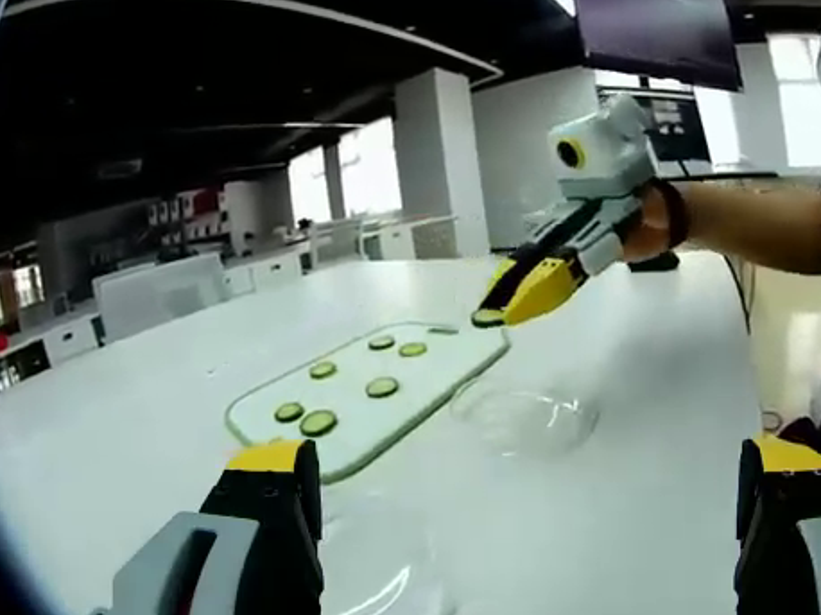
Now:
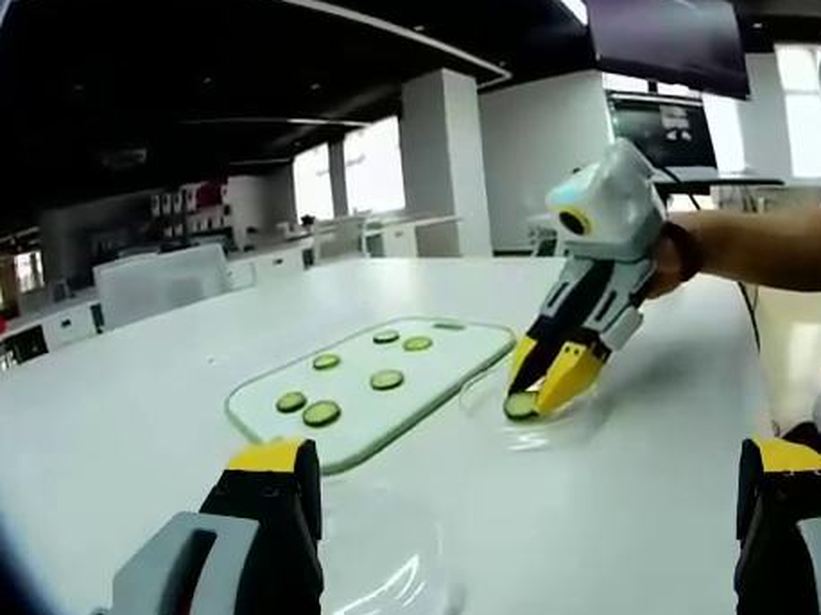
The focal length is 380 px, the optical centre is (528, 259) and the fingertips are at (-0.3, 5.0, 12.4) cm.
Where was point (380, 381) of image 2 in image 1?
[376, 388]
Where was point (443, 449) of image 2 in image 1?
[437, 455]
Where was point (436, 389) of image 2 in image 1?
[430, 396]
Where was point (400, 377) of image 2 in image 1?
[395, 384]
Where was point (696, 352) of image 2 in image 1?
[690, 348]
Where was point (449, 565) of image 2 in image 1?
[442, 571]
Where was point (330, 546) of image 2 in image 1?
[329, 550]
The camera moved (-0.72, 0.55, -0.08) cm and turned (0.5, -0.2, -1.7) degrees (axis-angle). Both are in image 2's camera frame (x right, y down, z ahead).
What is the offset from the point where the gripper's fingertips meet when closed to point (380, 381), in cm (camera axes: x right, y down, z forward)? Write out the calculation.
Same point in image 1: (376, 388)
Lens distortion: too large to triangulate
Depth by eye ≈ 30.9 cm
Right of the camera ≈ -13.2 cm
Down from the camera ≈ 10.8 cm
Offset = (right, down, depth) - fingertips = (-13.2, 10.8, 30.9) - (-0.3, 5.0, 12.4) = (-12.9, 5.8, 18.5) cm
If I closed now, would that point be between the fingertips? no
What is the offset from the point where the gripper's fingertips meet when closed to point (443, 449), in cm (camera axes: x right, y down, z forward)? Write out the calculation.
Same point in image 1: (437, 455)
Lens distortion: too large to triangulate
Depth by eye ≈ 22.6 cm
Right of the camera ≈ -5.7 cm
Down from the camera ≈ 12.6 cm
Offset = (right, down, depth) - fingertips = (-5.7, 12.6, 22.6) - (-0.3, 5.0, 12.4) = (-5.4, 7.6, 10.2) cm
If I closed now, would that point be between the fingertips? no
